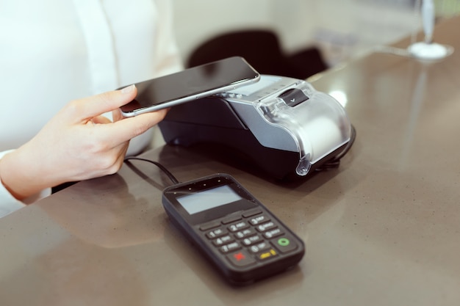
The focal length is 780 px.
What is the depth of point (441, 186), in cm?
74.4
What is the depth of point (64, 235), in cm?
69.6
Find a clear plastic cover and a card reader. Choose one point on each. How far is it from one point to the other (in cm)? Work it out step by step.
Clear plastic cover: at (310, 124), depth ≈ 73.9 cm
Card reader: at (266, 125), depth ≈ 74.1 cm
Offset across the image ≈ 4.2 cm
Depth offset = 74.1 - 73.9 = 0.2 cm
Distance = √(offset across the image² + depth offset²) = √(4.2² + 0.2²) = 4.2 cm
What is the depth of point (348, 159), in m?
0.797
